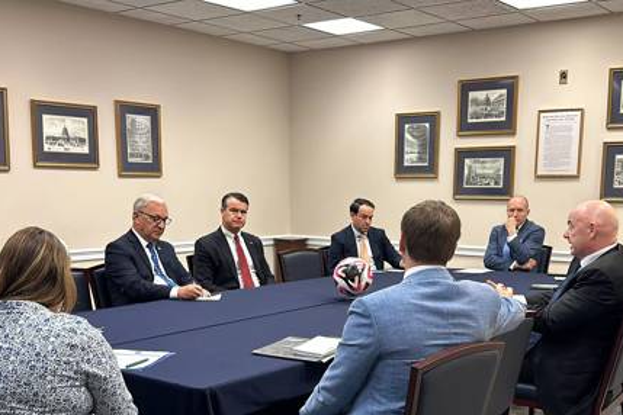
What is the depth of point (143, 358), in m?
2.449
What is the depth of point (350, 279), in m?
3.865
